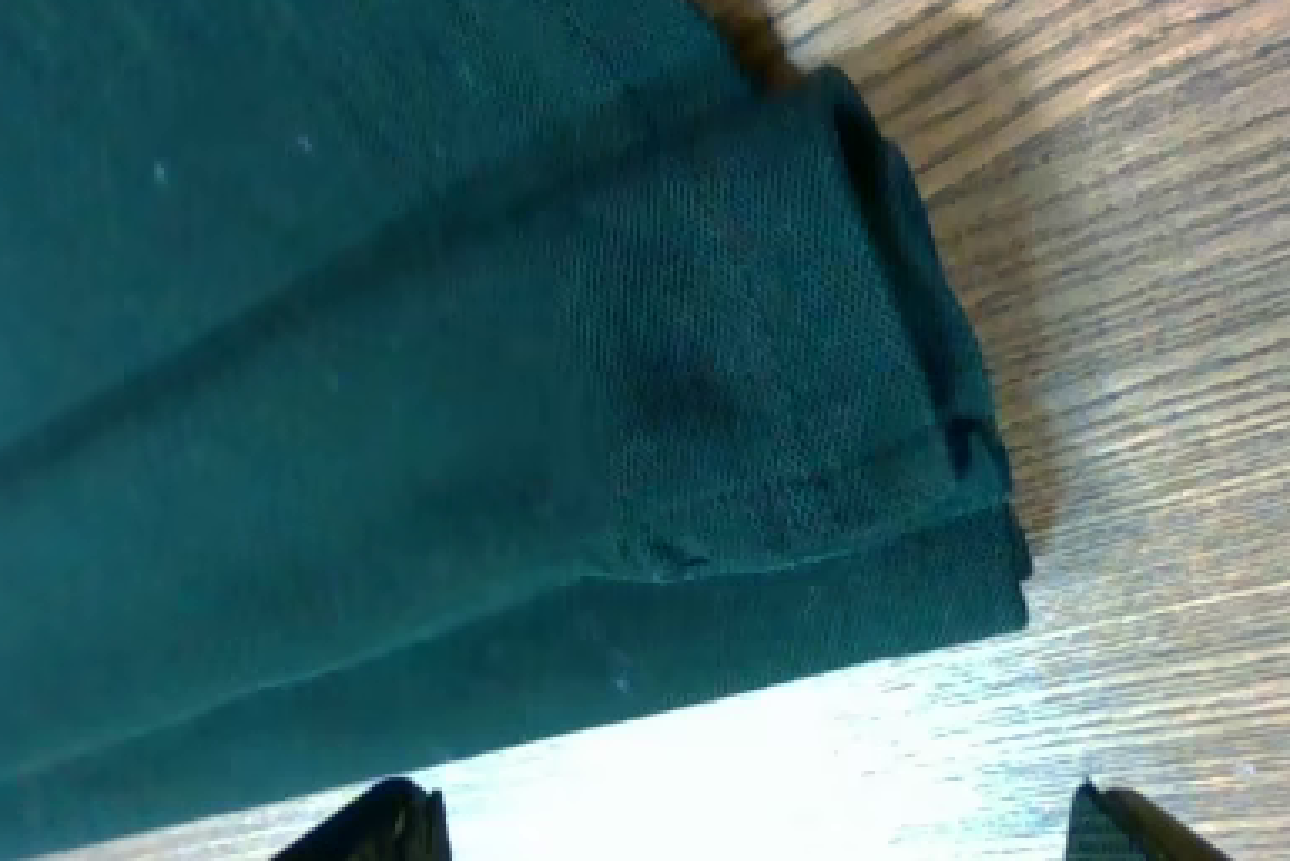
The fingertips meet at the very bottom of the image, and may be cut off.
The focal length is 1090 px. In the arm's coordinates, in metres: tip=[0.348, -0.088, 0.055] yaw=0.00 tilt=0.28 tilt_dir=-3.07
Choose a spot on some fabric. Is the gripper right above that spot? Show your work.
Fabric: pixel (346, 393)
Going straight down, the gripper lands at: (859, 565)
Error right in the picture ≈ -0.086 m
Error up in the picture ≈ 0.004 m
Picture right, in the arm's axes = (cos(yaw), sin(yaw)) = (cos(0.00), sin(0.00)) = (1.000, 0.000)
Picture up, in the arm's axes = (-sin(yaw), cos(yaw)) = (0.000, 1.000)
Move = error right × picture right + error up × picture up = -0.086 × (1.000, 0.000) + 0.004 × (0.000, 1.000) = (-0.086, 0.004) m
Target = tip + move = (0.348, -0.088) + (-0.086, 0.004) = (0.262, -0.084) m
Length of the move = √((-0.086)² + 0.004²) = 0.086 m
Lined up (within 0.02 m)? 0.086 ≥ 0.02, so no
